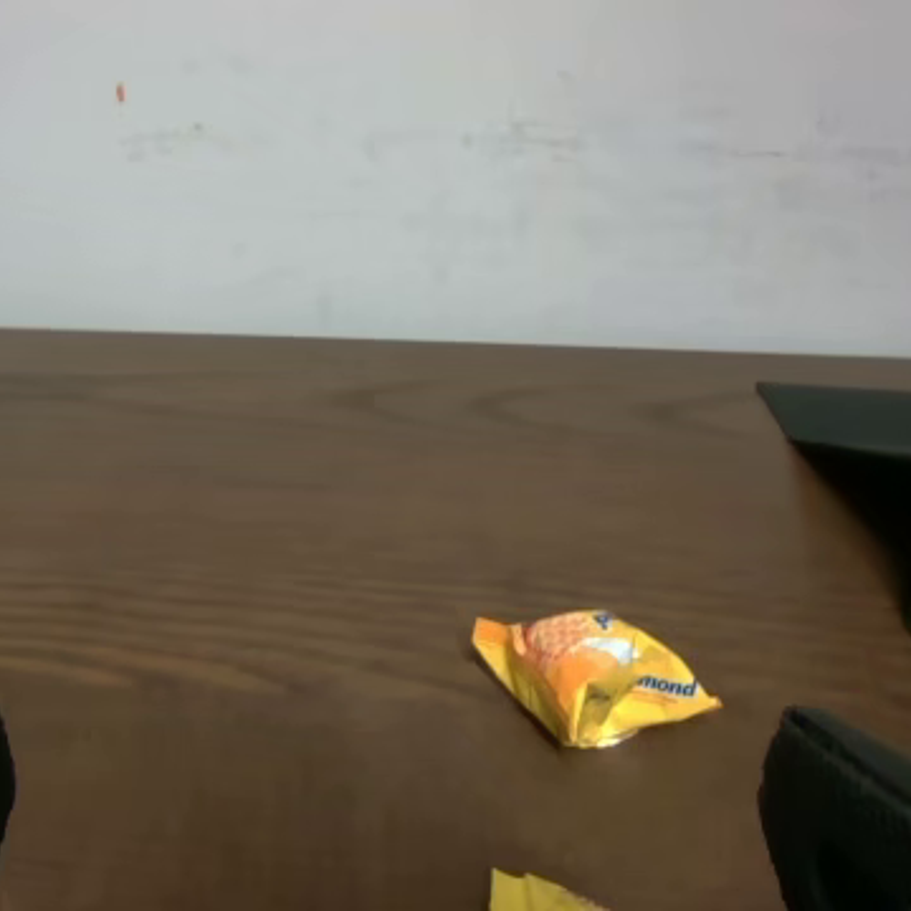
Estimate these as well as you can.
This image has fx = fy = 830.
remaining stroke from fingertips to the yellow packet at (595, 679): 0.15 meters
the yellow packet at (595, 679) lateral offset from the fingertips: 0.07 meters right
